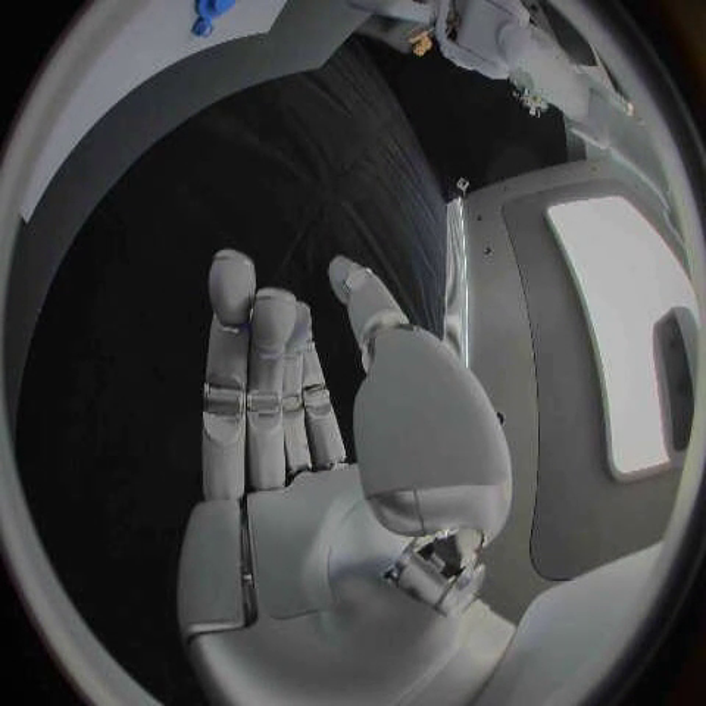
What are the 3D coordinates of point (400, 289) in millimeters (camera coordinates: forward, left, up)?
(1149, -325, 307)

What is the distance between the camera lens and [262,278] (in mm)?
554

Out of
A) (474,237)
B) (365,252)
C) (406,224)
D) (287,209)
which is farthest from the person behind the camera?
(474,237)

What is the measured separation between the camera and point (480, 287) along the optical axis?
1545 mm

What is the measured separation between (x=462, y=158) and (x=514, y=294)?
174.5 centimetres

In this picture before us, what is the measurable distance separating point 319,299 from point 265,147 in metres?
0.520

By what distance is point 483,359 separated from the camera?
1.313 meters

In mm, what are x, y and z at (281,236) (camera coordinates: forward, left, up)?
(603, 222, 315)

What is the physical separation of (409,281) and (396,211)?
40.5cm

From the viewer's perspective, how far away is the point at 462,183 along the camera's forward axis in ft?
6.666

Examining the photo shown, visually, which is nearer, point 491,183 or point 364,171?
point 364,171

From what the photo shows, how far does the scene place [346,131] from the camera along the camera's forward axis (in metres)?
0.870

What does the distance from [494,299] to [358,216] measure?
4.317ft

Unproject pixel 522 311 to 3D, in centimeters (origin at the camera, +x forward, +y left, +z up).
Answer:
(115.8, -135.7, 25.5)

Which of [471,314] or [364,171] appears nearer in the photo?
[364,171]

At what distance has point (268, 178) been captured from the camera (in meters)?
0.558

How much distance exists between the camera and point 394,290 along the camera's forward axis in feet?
3.589

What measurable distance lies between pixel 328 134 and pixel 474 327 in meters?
1.543

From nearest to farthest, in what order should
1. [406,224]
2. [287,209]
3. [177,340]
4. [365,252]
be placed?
1. [177,340]
2. [287,209]
3. [365,252]
4. [406,224]

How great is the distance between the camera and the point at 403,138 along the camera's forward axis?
1.478 m

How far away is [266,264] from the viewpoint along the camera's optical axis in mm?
565

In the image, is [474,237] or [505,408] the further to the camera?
[474,237]

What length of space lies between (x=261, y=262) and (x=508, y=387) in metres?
1.543
